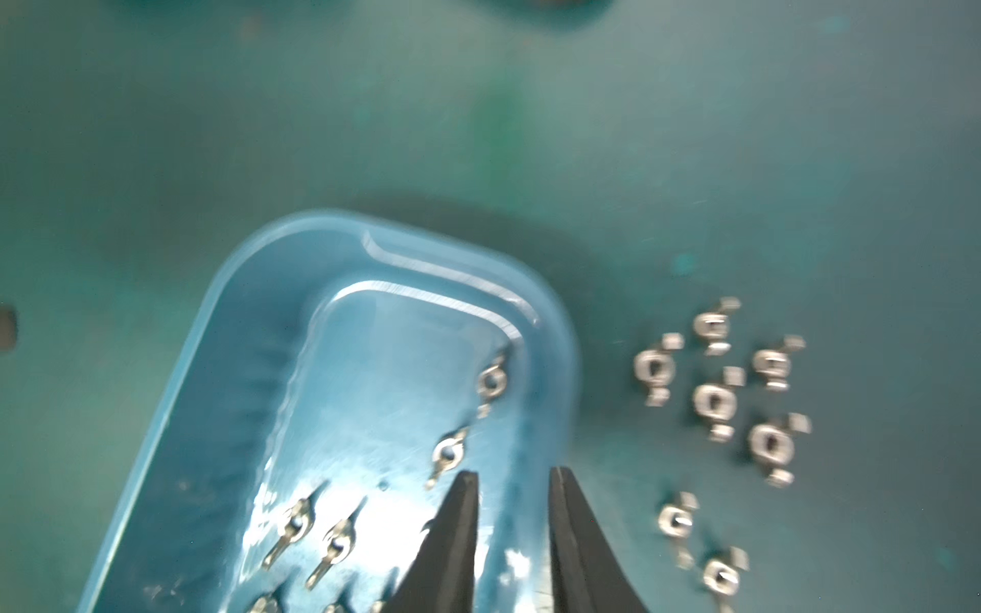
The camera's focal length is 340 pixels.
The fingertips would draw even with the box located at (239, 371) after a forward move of 77 millimetres.
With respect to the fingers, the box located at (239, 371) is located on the left.
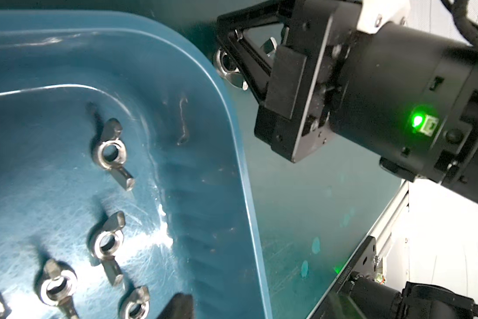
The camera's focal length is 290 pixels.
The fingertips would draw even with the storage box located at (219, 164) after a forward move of 64 millimetres.
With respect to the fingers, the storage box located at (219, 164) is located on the left.
